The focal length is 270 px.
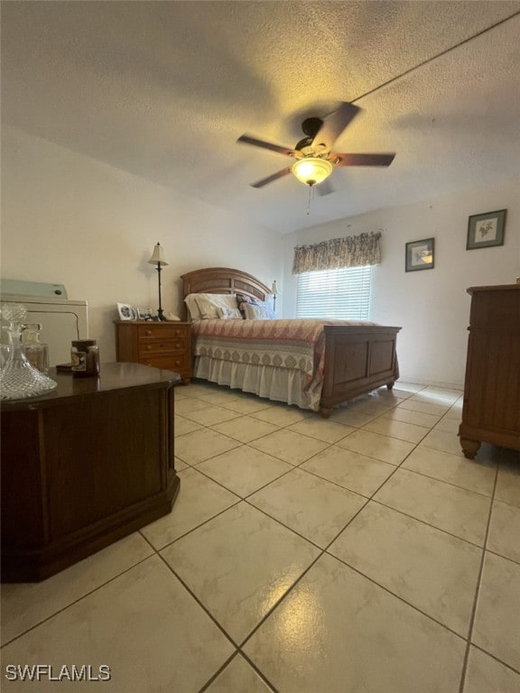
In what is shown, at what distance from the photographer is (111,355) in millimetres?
3123

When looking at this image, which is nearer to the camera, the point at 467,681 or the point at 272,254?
the point at 467,681

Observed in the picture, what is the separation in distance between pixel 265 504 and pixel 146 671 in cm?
61

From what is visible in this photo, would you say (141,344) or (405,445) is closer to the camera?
(405,445)

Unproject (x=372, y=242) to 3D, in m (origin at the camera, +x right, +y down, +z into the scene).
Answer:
(1.61, -1.50, 3.94)

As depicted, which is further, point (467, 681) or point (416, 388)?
point (416, 388)

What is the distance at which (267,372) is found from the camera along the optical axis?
2607 mm

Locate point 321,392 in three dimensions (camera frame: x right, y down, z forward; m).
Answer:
(0.49, 0.36, 2.16)

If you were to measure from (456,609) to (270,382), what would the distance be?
1.94m

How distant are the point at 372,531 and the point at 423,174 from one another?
3473mm

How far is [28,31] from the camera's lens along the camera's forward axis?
1.54 metres

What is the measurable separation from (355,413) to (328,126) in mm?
2325

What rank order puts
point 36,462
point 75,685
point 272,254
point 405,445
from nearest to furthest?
1. point 75,685
2. point 36,462
3. point 405,445
4. point 272,254

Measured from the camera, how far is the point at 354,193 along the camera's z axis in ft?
11.2

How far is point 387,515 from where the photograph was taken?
1084 mm

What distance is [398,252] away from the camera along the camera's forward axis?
3.80 meters

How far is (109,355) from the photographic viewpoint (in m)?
3.11

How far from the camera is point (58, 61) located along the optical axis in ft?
5.65

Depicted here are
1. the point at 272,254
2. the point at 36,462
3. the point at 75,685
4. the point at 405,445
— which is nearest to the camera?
the point at 75,685

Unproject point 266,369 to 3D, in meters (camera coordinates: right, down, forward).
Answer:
(0.06, 0.22, 2.61)

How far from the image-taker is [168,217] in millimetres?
3441

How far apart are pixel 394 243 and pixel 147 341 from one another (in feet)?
11.4

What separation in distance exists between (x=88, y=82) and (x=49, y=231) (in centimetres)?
132
